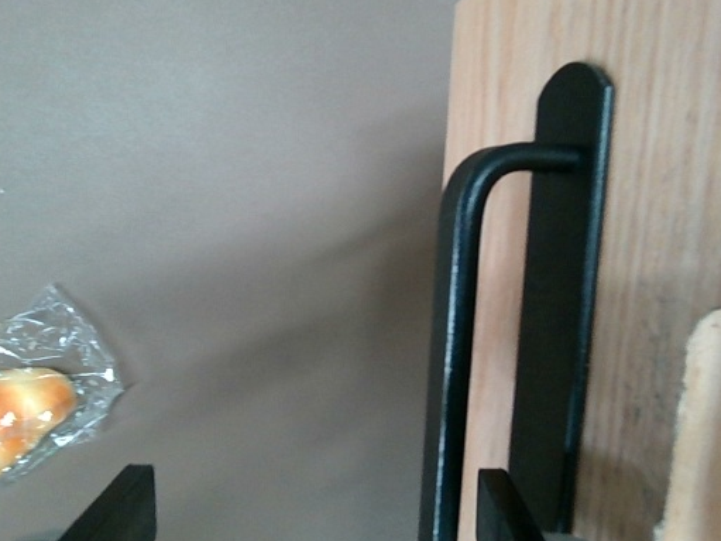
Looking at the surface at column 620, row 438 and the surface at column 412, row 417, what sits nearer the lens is the surface at column 620, row 438.
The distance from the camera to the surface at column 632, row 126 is 127 millimeters.
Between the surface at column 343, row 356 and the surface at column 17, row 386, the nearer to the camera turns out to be the surface at column 17, row 386.
